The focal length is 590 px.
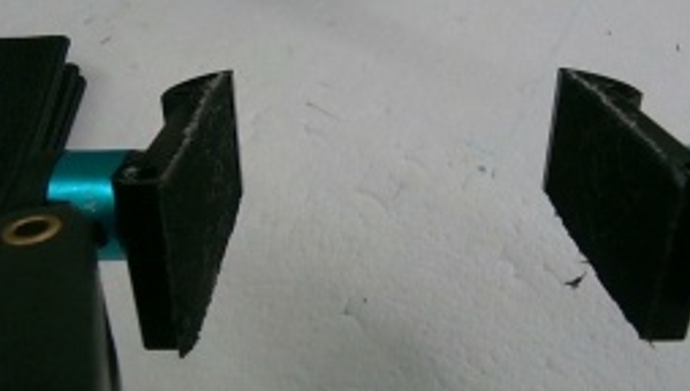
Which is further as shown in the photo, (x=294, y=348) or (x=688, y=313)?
(x=294, y=348)

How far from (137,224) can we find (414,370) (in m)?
0.096

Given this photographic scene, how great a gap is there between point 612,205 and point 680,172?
1.7 centimetres

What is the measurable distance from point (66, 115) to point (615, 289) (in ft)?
0.552

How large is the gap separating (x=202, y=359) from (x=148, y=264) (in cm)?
8.2

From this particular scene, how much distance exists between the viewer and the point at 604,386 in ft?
0.490

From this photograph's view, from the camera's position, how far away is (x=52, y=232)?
0.072 metres

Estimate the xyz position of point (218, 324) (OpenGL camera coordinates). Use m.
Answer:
(-0.033, -0.033, -0.158)

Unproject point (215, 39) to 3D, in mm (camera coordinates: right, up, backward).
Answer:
(-49, 59, -219)

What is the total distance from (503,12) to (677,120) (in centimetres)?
7.6

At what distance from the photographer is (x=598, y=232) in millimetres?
96

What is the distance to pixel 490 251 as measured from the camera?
0.170 m

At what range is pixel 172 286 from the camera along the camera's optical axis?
3.11 inches

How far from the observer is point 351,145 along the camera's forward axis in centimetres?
19.1

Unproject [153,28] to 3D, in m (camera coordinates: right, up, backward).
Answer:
(-0.073, 0.064, -0.222)

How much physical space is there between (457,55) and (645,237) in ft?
0.472

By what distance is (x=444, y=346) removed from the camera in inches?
6.09

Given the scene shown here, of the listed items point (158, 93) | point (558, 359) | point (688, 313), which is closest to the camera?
point (688, 313)

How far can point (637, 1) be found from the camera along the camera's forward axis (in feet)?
0.769

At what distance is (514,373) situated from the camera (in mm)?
151

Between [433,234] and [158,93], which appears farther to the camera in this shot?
[158,93]

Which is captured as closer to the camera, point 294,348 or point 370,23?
point 294,348

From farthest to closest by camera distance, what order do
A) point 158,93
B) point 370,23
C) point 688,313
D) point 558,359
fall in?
point 370,23
point 158,93
point 558,359
point 688,313
